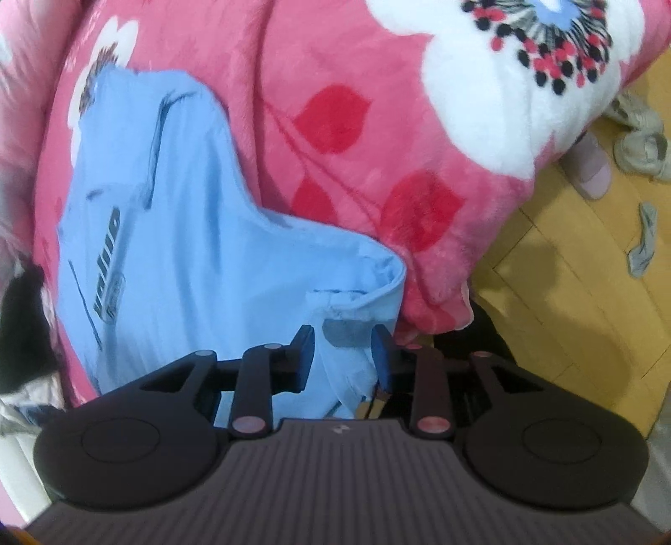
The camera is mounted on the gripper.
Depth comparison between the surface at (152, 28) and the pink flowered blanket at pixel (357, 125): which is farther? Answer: the surface at (152, 28)
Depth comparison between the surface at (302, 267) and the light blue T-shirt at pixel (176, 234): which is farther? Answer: the light blue T-shirt at pixel (176, 234)
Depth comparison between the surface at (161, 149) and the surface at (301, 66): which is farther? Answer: the surface at (161, 149)
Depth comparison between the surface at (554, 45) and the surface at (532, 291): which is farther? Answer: the surface at (532, 291)
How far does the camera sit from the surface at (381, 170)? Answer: about 6.4 inches
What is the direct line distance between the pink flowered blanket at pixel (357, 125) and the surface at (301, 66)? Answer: about 2.4 inches
